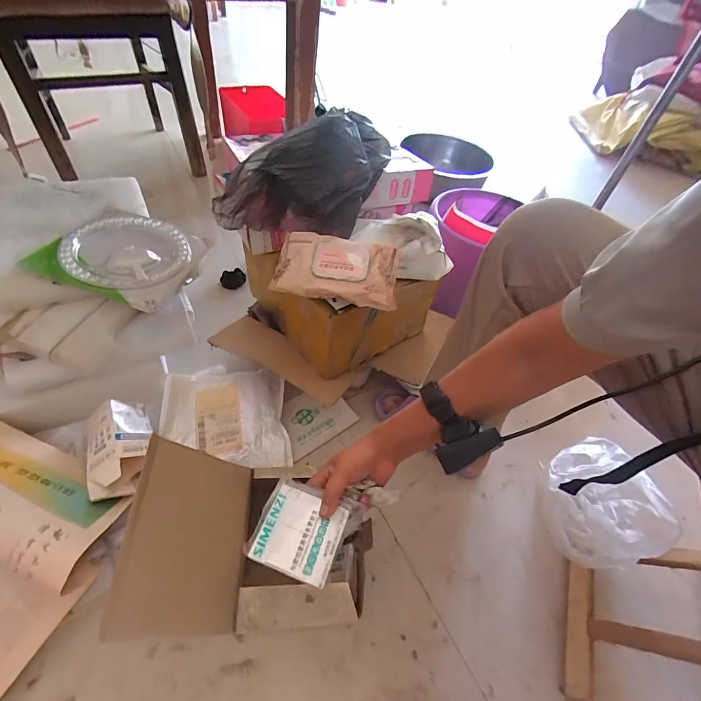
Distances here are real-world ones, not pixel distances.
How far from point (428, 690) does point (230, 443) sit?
0.454 metres

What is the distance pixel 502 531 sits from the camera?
0.652m

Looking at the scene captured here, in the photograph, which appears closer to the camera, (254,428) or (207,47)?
(254,428)

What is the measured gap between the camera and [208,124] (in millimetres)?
1558

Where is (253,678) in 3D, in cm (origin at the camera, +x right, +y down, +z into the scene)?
(-12.8, 43.2, 48.6)

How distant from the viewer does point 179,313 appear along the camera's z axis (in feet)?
2.492

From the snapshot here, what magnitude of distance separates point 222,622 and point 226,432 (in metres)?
0.279

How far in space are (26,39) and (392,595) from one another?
1.957 metres

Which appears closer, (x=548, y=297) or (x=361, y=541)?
(x=548, y=297)

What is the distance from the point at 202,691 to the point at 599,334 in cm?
62.2

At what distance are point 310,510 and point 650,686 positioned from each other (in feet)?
1.876

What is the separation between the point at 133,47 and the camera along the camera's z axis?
1392 millimetres

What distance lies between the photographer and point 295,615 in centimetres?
44.6

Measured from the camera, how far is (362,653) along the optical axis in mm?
510

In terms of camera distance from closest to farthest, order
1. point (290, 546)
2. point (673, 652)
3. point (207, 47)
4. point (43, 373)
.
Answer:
point (290, 546), point (673, 652), point (43, 373), point (207, 47)

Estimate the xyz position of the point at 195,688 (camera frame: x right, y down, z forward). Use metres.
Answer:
(-0.200, 0.437, 0.476)

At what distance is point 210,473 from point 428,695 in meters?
0.417

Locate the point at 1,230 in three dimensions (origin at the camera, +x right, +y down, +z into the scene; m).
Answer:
(-0.671, -0.231, 0.709)

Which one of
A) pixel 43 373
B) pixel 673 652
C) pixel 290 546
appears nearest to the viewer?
pixel 290 546

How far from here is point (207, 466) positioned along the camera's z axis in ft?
1.624

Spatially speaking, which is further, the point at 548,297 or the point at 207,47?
the point at 207,47

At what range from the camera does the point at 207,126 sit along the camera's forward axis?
5.156 feet

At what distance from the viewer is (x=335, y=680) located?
0.483m
